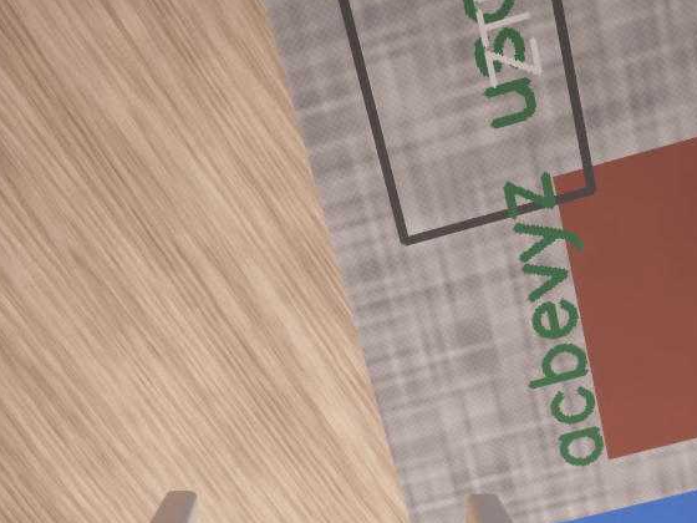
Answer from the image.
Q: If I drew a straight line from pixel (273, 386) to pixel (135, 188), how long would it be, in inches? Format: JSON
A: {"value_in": 3.7}
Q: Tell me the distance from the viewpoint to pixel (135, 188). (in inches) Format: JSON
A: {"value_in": 10.0}
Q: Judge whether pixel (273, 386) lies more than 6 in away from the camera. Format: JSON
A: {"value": true}
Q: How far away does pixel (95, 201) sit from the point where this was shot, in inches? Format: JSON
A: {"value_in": 10.0}
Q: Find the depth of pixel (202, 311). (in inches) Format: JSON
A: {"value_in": 10.5}
